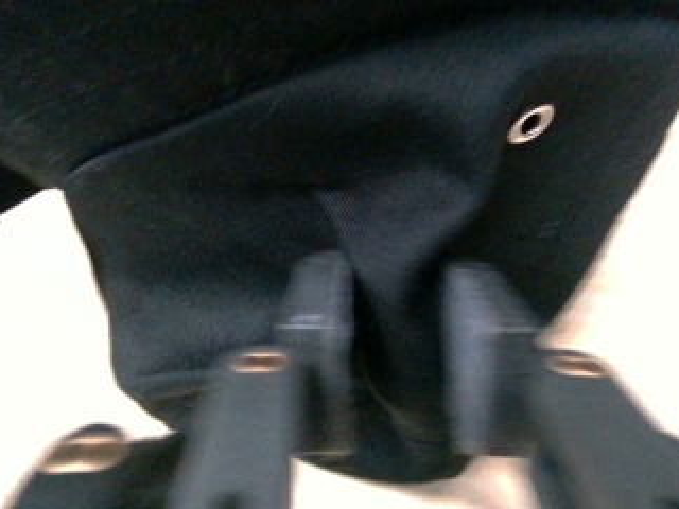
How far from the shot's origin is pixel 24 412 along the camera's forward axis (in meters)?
0.230

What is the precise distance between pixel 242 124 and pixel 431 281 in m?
0.048

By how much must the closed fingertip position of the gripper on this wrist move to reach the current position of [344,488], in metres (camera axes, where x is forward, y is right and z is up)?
(0.016, -0.009, -0.059)

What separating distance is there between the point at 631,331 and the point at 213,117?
0.143 m

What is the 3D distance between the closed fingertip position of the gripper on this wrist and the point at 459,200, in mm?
31

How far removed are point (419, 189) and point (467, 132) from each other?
0.014m

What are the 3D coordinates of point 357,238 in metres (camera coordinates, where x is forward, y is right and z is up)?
(0.095, 0.004, 0.003)

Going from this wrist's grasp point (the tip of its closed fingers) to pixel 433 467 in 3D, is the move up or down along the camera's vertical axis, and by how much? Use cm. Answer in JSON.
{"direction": "down", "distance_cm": 4.9}

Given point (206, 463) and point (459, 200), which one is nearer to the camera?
point (206, 463)

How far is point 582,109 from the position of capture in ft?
0.299

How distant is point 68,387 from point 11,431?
0.099ft

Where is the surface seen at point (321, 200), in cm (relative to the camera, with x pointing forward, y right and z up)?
(9.4, -0.4, 1.1)

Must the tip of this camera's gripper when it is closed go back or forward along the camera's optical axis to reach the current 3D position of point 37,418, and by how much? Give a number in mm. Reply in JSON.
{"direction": "forward", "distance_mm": 111}

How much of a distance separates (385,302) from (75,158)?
0.065 metres

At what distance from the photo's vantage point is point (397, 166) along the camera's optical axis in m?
0.090

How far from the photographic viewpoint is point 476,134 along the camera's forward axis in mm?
84

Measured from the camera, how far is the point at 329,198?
0.094 meters

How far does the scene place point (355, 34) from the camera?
0.253ft

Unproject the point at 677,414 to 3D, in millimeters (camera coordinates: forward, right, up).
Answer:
(124, 92, -44)

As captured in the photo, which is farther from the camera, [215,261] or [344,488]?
[344,488]

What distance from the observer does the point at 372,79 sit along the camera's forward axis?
0.080m

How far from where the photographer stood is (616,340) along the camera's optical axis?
0.482 ft

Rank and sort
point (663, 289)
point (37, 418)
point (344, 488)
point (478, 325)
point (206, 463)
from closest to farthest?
point (206, 463) < point (478, 325) < point (344, 488) < point (663, 289) < point (37, 418)

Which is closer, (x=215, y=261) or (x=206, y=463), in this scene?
(x=206, y=463)

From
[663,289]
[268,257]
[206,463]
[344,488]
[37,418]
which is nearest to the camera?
[206,463]

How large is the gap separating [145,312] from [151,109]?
0.060 meters

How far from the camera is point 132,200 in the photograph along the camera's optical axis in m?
0.091
